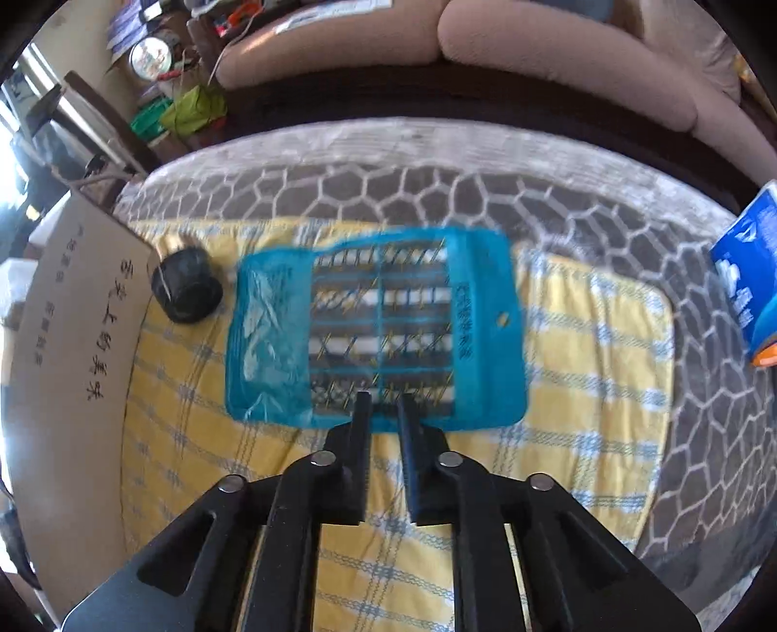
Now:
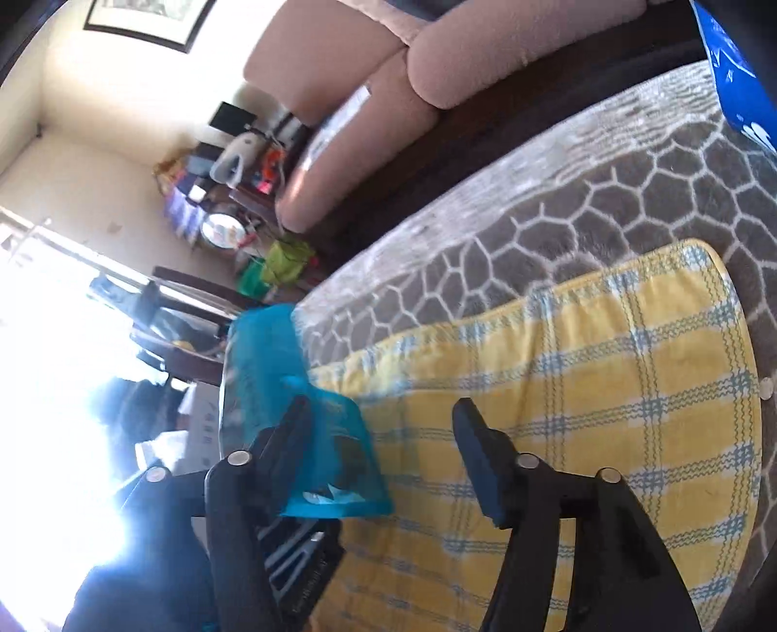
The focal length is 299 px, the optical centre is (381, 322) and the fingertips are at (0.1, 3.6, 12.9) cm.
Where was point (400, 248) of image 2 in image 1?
[381, 139]
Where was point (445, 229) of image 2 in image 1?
[443, 149]
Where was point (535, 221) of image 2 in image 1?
[540, 196]
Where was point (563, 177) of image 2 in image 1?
[576, 180]
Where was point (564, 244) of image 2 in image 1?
[560, 229]
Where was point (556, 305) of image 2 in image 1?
[547, 270]
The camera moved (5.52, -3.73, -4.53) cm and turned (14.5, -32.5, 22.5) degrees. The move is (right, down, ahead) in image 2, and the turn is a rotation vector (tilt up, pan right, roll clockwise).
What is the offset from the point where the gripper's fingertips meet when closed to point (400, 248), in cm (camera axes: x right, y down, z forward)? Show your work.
Match in image 1: (381, 139)
Lens distortion: too large to triangulate
Depth ≈ 25.9 cm
Right of the camera ≈ 1.7 cm
Down from the camera ≈ -6.6 cm
Offset = (right, down, depth) - fingertips = (1.7, -6.6, 25.9) - (0.1, 3.6, 12.9) = (1.6, -10.2, 13.0) cm
Between the fingers? no
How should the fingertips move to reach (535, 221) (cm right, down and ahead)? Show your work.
Match in image 1: (540, 196)
Lens distortion: large, but it has little effect on this depth
Without the rotation = (540, 196) rotated by (-14.5, 32.5, -22.5) degrees = (742, 119)
Shift in x = 742 - 535 = 207 px
Pixels from centre = 742 - 381 = 361 px
Depth = (focal length · move right - pixels from centre · move ahead) / shift = (299 · 5.52 - 361 · (-4.53)) / 207 = (1650.48 - (-1635.33)) / 207 = 3285.81 / 207 = 15.9 cm
Right of the camera ≈ 9.5 cm
Down from the camera ≈ -6.2 cm
Offset = (right, down, depth) - fingertips = (9.5, -6.2, 15.9) - (0.1, 3.6, 12.9) = (9.4, -9.8, 3.0) cm
Between the fingers? no
